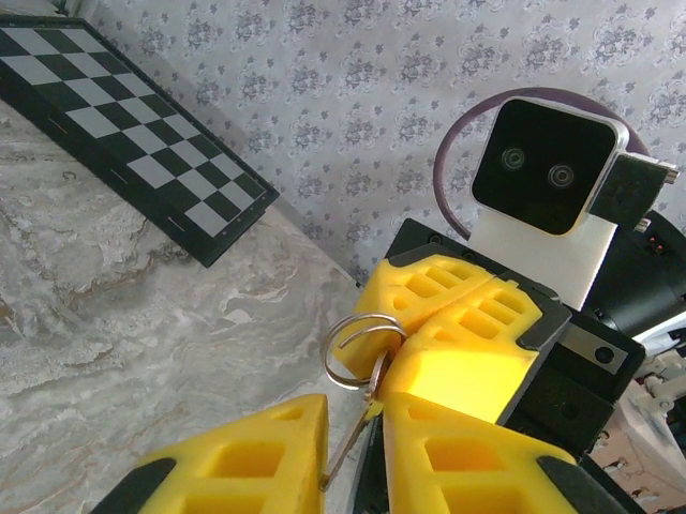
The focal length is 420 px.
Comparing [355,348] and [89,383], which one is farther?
[89,383]

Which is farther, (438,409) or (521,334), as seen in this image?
(521,334)

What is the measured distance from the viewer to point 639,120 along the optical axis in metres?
0.579

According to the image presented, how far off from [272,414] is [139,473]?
0.025 metres

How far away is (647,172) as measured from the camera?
0.456 ft

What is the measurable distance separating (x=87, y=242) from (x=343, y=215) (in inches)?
16.48

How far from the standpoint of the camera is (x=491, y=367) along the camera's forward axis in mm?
99

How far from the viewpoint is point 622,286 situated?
0.203m

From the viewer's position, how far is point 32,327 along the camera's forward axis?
32.8 cm

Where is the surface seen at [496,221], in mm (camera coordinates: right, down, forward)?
(60, -15, 171)

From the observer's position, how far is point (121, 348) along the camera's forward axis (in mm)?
367

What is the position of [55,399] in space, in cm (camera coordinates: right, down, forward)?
(-21.8, 10.6, 30.9)

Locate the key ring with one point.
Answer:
[363, 347]

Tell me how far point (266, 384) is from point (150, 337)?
12.8 centimetres

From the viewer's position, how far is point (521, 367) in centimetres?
10.1

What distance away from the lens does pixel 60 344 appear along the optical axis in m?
0.335

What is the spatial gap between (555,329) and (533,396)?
0.167 ft

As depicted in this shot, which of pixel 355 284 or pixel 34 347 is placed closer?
pixel 34 347
